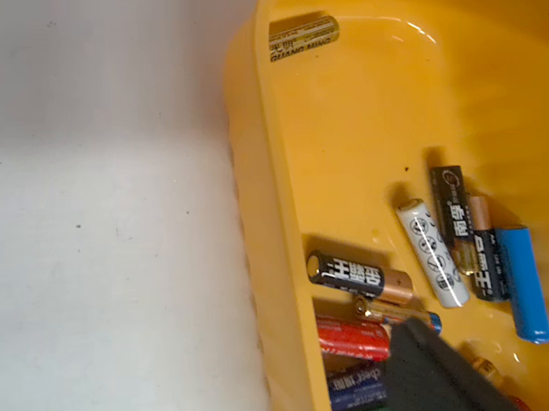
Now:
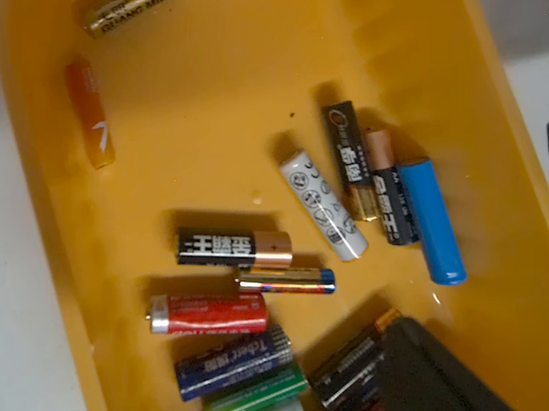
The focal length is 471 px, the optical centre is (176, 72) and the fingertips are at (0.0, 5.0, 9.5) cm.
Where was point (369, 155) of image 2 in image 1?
[472, 215]
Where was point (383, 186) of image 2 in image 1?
[481, 245]
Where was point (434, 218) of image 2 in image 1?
[526, 280]
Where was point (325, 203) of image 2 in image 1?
[439, 250]
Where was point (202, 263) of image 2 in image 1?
[337, 286]
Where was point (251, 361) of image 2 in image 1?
[373, 386]
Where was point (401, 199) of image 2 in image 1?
[497, 259]
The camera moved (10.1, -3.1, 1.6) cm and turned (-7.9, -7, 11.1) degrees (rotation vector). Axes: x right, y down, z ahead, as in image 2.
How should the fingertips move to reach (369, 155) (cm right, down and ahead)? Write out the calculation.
Match in image 1: (472, 215)
Lens distortion: small
Without the rotation = (472, 215) rotated by (7.9, 7, -11.1) degrees = (568, 88)
Disparity in x = 568 - 369 = 199 px
Pixels from centre = 568 - 176 = 392 px
Depth = (focal length * move right - pixels from centre * move ahead) / disparity = (471 * 10.1 - 392 * 1.6) / 199 = (4757.1 - 627.2) / 199 = 4129.9 / 199 = 20.8 cm
Right of the camera: about 8.5 cm
Down from the camera: about 3.4 cm
From the fingertips = (right, down, depth) - fingertips = (8.5, 3.4, 20.8) - (0.0, 5.0, 9.5) = (8.5, -1.6, 11.3) cm
Between the fingers? no
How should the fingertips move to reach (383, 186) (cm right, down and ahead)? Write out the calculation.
Match in image 1: (481, 245)
Lens distortion: small
Without the rotation = (481, 245) rotated by (7.9, 7, -11.1) degrees = (582, 117)
Disparity in x = 582 - 383 = 199 px
Pixels from centre = 582 - 176 = 406 px
Depth = (focal length * move right - pixels from centre * move ahead) / disparity = (471 * 10.1 - 406 * 1.6) / 199 = (4757.1 - 649.6) / 199 = 4107.5 / 199 = 20.6 cm
Right of the camera: about 9.1 cm
Down from the camera: about 4.7 cm
From the fingertips = (right, down, depth) - fingertips = (9.1, 4.7, 20.6) - (0.0, 5.0, 9.5) = (9.1, -0.3, 11.1) cm
Between the fingers? no
